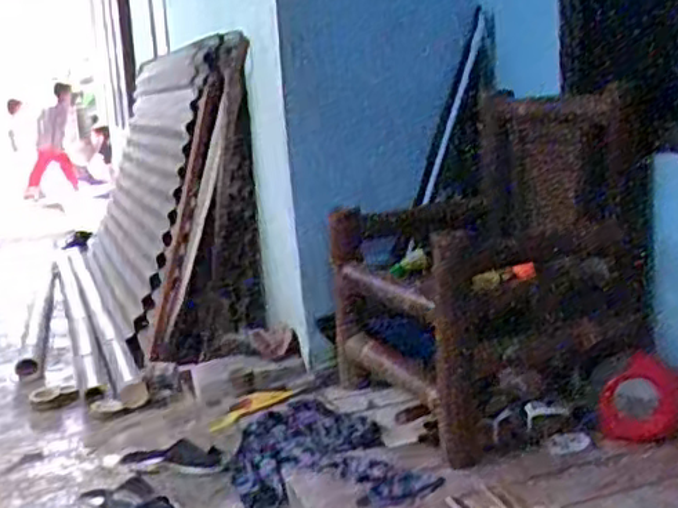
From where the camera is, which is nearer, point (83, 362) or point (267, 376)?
point (267, 376)

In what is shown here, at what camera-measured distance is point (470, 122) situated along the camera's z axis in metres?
2.12

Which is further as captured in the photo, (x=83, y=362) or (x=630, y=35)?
(x=83, y=362)

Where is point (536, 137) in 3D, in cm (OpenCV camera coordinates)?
(46.8, -27.7, 193.8)

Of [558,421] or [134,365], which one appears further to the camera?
[134,365]

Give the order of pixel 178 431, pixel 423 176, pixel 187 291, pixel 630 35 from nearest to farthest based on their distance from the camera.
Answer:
pixel 630 35 → pixel 178 431 → pixel 423 176 → pixel 187 291

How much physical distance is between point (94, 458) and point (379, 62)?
1.16 metres

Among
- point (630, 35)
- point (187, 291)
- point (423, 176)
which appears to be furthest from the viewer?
point (187, 291)

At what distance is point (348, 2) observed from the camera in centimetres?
197.5

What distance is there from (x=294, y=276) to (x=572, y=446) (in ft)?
2.83

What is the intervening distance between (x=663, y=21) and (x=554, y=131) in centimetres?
38.6

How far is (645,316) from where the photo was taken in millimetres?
1744

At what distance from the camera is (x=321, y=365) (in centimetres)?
207.8

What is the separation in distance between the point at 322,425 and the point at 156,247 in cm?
108.0

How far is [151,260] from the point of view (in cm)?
269.0

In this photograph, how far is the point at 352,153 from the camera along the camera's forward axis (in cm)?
207.8

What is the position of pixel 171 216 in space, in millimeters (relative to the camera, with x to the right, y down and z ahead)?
(-516, -117, 2581)

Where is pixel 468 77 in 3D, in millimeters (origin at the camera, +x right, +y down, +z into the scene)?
(332, -451, 2099)

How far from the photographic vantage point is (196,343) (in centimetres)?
236.9

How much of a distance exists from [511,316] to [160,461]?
2.699ft

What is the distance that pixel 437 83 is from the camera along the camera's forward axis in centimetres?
211.6

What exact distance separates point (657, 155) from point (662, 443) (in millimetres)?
586

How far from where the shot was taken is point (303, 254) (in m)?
2.12
